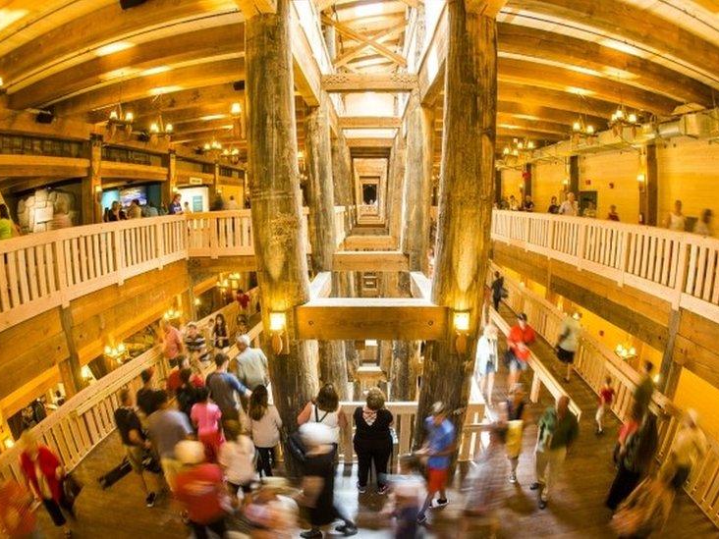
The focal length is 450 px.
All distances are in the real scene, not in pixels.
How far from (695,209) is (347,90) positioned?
945 centimetres

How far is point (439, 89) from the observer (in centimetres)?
791

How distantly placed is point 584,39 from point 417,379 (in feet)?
27.5

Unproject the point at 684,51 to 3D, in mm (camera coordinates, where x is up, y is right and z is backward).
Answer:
(3660, 5448, -7605)

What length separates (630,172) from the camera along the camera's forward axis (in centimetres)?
1470

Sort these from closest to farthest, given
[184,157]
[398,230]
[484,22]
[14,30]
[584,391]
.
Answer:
[484,22] < [14,30] < [584,391] < [398,230] < [184,157]

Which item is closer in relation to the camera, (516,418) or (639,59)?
(516,418)

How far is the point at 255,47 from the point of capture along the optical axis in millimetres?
5595

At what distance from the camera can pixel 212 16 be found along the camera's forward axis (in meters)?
8.11

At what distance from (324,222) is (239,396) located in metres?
4.28

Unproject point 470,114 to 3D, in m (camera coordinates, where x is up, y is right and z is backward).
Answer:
(1.86, 1.34, -5.44)

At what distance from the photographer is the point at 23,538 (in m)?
3.98

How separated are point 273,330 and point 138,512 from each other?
2564mm

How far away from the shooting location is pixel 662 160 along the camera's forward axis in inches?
506

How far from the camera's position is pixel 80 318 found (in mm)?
7466

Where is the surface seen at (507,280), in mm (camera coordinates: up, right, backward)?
(-354, 4868, -14948)

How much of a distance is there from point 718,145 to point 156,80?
43.6 feet

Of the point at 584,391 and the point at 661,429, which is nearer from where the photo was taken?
the point at 661,429

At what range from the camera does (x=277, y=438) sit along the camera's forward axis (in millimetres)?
5688

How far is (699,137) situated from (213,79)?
438 inches

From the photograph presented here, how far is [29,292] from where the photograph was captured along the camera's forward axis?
253 inches

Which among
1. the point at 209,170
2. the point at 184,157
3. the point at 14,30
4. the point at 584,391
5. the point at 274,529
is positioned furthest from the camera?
the point at 209,170
